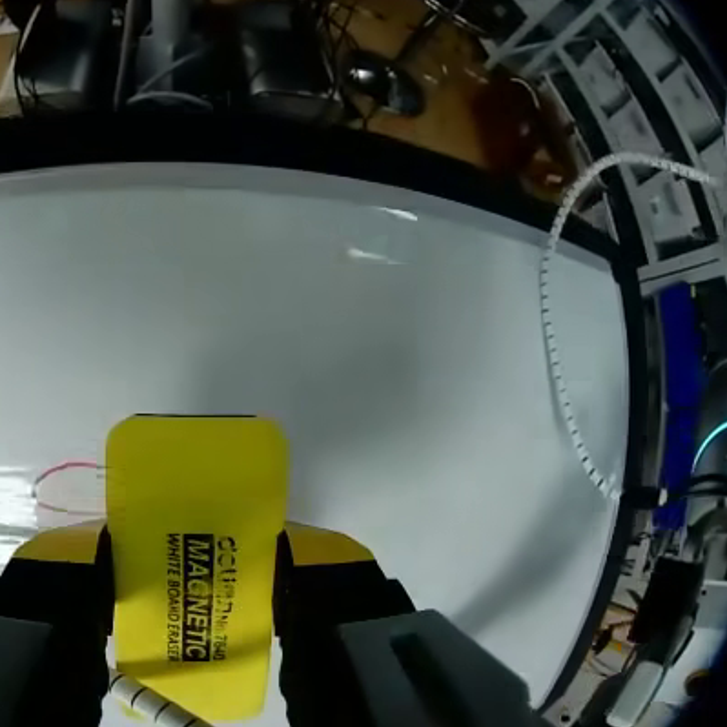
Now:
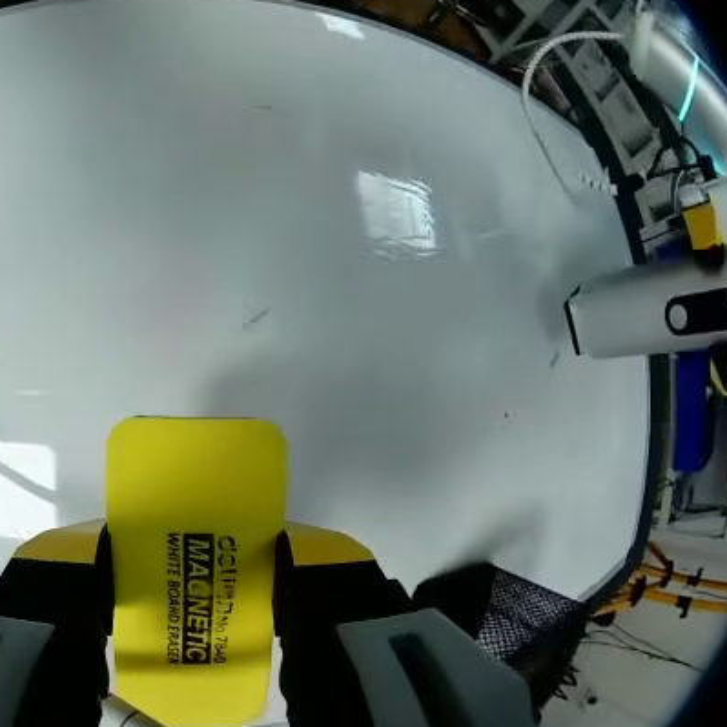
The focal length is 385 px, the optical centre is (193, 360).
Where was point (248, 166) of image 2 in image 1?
hidden
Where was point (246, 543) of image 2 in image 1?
moved
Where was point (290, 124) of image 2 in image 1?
hidden
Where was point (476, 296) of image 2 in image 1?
hidden
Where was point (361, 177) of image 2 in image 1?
hidden
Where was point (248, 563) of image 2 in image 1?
moved
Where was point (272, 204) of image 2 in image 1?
hidden
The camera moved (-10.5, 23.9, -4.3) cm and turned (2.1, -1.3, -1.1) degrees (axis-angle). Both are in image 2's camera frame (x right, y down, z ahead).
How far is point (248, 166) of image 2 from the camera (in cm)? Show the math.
Same point in image 1: hidden, so can't triangulate
Estimated depth ≈ 20.0 cm
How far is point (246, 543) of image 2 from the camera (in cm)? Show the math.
Same point in image 1: it moved, so can't triangulate
Estimated depth ≈ 8.8 cm
